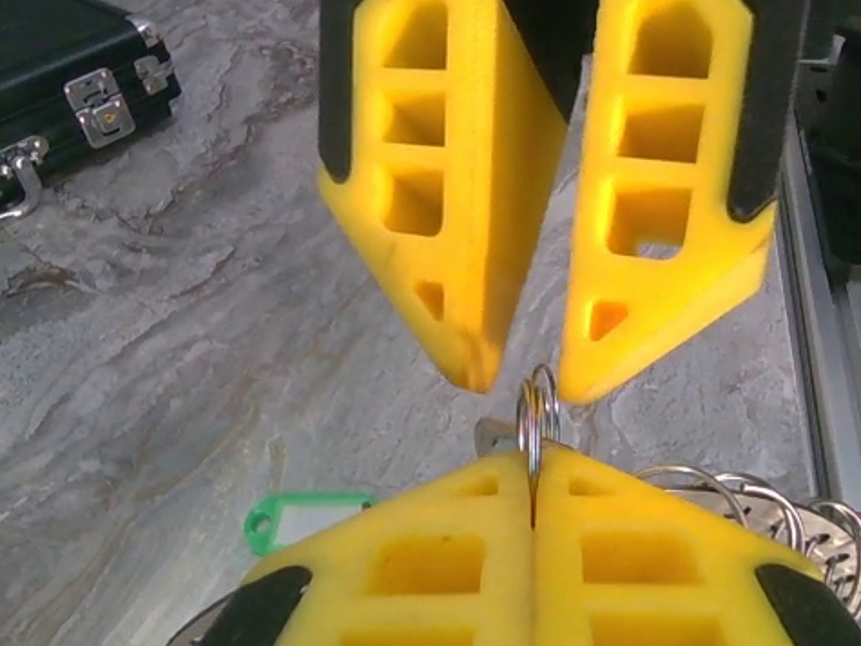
If the gripper closed right now aiming at the green tag near x=289, y=516, on which side of the green tag near x=289, y=516, from the camera's view, would the gripper close, left or right?

right

Which vertical line of a 3x3 composition grid lies closer to the black case near x=31, y=60: right or left?

left

